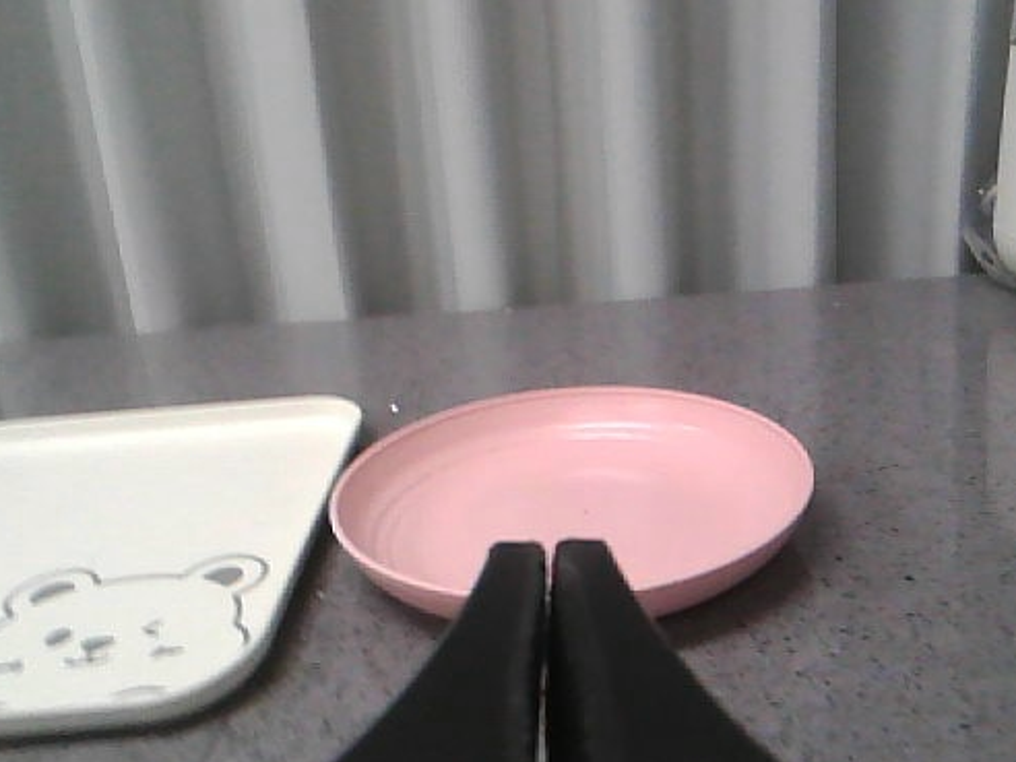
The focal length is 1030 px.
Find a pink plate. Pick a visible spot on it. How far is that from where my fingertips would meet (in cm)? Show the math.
Where the fingertips would meet: at (553, 617), depth ~ 12.0 cm
Pink plate: at (690, 484), depth ~ 44.7 cm
Forward = object depth - fingertip depth = 44.7 - 12.0 = 32.7 cm
Right of the fingertips ~ 6.0 cm
Down from the fingertips ~ 2.4 cm
Distance = sqrt(forward**2 + right**2 + down**2) = sqrt(32.7**2 + 6.0**2 + 2.4**2) = 33.3 cm
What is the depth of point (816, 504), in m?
0.44
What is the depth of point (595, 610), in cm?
9.8
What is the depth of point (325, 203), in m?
0.77
